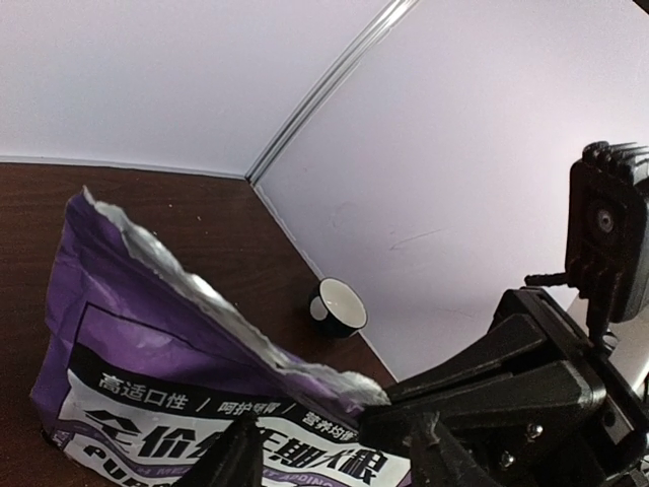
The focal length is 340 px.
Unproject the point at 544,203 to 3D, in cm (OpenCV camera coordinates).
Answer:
(39.6, -9.5, 55.3)

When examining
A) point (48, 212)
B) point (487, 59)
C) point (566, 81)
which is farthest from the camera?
point (487, 59)

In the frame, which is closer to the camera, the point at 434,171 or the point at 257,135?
the point at 434,171

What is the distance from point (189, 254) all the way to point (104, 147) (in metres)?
0.259

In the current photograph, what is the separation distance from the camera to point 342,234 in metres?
0.768

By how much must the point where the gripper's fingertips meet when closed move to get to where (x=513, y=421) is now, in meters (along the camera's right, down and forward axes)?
(0.060, 0.004, 0.002)

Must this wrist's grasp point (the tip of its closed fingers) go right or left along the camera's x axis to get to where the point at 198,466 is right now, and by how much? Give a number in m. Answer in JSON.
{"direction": "left", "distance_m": 0.031}

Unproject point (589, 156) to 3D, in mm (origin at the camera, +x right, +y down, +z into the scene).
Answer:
(83, -31, 86)

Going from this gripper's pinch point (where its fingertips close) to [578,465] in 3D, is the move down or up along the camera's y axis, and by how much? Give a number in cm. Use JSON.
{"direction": "down", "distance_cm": 3.3}

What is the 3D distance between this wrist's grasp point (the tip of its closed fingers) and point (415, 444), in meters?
0.024

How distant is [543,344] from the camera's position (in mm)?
115

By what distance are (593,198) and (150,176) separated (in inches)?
25.78

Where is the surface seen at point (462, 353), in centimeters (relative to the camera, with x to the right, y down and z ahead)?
(4.9, 3.8, 11.9)

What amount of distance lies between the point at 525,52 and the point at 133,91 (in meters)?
0.737

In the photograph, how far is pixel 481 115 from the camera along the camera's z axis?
59.6 cm

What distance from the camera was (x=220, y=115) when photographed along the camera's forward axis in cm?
63.2

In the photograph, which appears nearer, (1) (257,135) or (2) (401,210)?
(2) (401,210)

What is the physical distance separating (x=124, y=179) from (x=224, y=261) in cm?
23.6

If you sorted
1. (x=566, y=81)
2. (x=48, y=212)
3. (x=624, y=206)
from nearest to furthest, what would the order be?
(x=624, y=206)
(x=48, y=212)
(x=566, y=81)

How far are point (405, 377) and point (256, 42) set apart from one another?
0.755 metres

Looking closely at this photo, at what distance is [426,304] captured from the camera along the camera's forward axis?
2.244 ft

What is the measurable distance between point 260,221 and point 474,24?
64.1cm

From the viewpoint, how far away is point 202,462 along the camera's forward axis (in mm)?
63

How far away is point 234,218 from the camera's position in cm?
67.0

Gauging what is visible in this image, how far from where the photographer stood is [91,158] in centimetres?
48.8

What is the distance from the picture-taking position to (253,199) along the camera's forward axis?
771 millimetres
